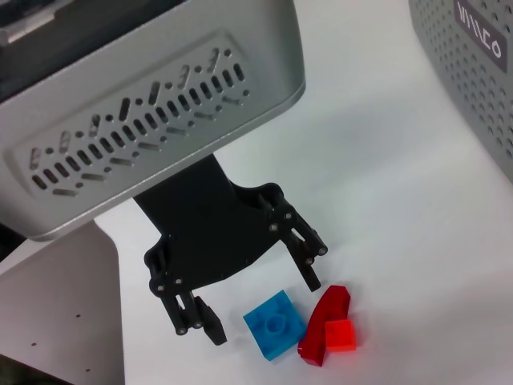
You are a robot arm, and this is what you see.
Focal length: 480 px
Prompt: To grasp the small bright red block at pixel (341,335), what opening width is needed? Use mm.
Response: The small bright red block at pixel (341,335): about 17 millimeters.

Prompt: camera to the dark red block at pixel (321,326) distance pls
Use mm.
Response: Depth: 291 millimeters.

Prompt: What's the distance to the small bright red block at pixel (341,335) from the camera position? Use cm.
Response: Around 29 centimeters.

